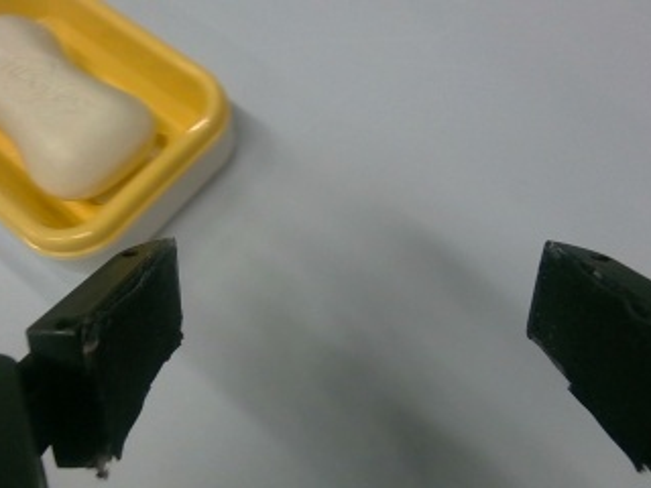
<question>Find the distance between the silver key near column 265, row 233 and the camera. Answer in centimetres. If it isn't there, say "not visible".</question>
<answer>not visible</answer>
<question>Depth reading at the dish near column 190, row 96? Answer in centimetres. If it isn't there, say "not visible".</question>
<answer>18.4 centimetres</answer>
